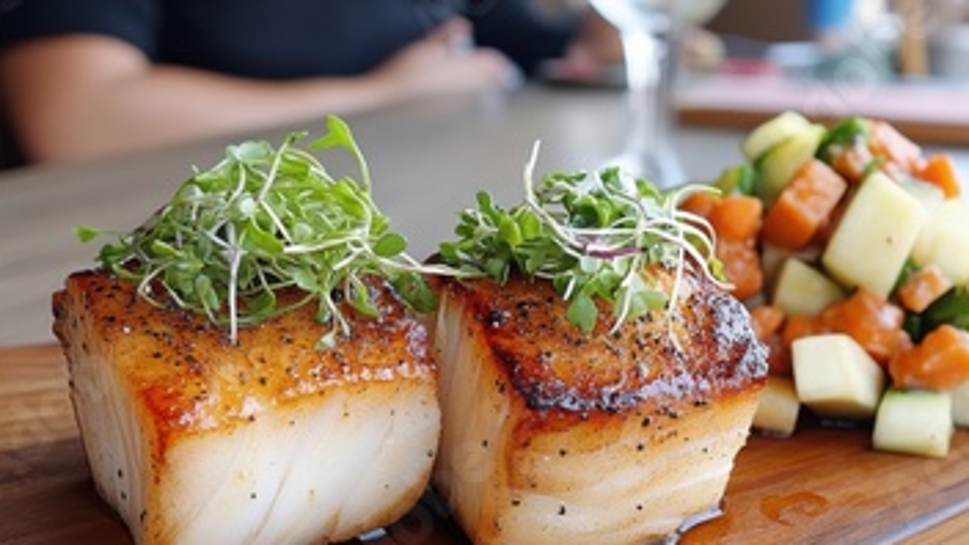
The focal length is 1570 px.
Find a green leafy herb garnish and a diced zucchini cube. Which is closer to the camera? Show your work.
Green leafy herb garnish: at (268, 240), depth ≈ 30.0 cm
Diced zucchini cube: at (874, 235), depth ≈ 37.0 cm
Compare the depths: 30.0 < 37.0
Answer: green leafy herb garnish
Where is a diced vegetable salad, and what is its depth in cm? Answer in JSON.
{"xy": [876, 287], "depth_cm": 37.3}
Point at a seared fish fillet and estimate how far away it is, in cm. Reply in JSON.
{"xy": [246, 428], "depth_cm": 28.6}
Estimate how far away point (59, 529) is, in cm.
30.6
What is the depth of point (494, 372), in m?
0.299
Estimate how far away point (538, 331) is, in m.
0.304
